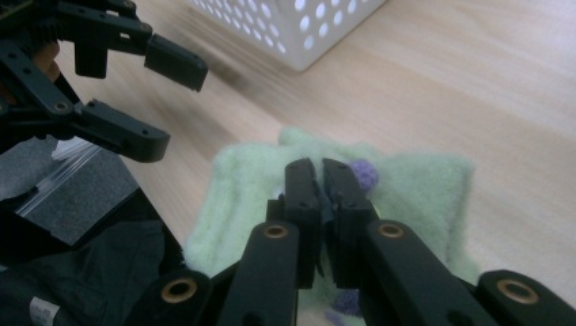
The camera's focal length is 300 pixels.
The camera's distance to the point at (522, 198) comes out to 14.6 cm.
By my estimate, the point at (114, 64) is 31.2 cm from the camera.
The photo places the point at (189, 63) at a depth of 19.5 cm.
